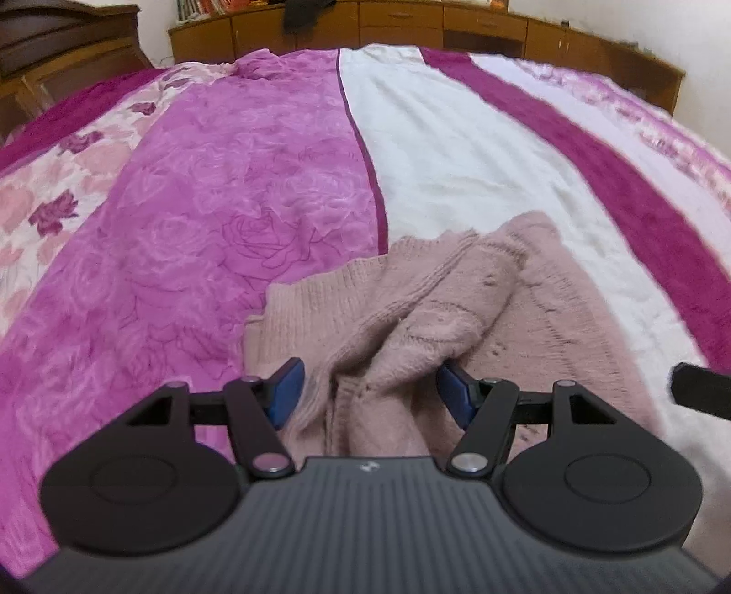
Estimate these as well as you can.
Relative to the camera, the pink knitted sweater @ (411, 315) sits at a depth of 0.159 m.
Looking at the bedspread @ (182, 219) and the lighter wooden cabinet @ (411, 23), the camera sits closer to the bedspread.
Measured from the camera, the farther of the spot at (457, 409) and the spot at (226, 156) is the spot at (226, 156).
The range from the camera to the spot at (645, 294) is 0.257 m.
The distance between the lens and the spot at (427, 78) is 0.737 m.
